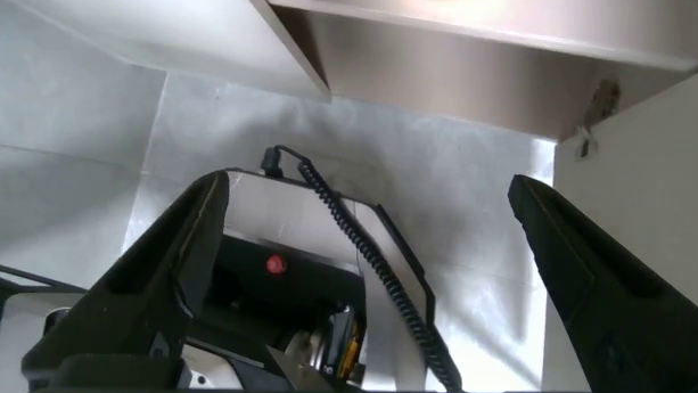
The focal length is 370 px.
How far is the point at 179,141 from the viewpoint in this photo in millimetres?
837

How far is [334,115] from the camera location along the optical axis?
0.79m

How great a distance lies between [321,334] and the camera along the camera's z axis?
48.7cm

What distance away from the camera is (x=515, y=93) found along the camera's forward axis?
0.60 m

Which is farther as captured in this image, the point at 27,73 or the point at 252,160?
the point at 252,160

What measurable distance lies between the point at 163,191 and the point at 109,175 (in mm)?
109

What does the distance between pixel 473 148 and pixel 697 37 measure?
43.9cm

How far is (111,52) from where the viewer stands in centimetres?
70.4

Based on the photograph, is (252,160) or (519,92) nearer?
(519,92)

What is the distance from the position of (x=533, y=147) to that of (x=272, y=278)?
1.760 ft

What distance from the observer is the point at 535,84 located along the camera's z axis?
59.1 cm

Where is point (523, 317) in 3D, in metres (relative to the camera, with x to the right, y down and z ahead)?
(0.322, 0.223, 0.693)

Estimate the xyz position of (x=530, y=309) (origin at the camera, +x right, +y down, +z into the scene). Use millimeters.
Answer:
(334, 208, 692)

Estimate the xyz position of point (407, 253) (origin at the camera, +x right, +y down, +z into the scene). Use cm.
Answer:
(8.2, 8.0, 53.0)

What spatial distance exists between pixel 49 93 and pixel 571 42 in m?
0.77

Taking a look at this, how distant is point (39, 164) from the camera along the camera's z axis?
2.098 ft

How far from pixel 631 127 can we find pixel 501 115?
0.24 metres

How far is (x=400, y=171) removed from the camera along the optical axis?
2.482 feet

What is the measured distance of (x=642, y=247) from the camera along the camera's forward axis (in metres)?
0.32

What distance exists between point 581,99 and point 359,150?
0.40 m
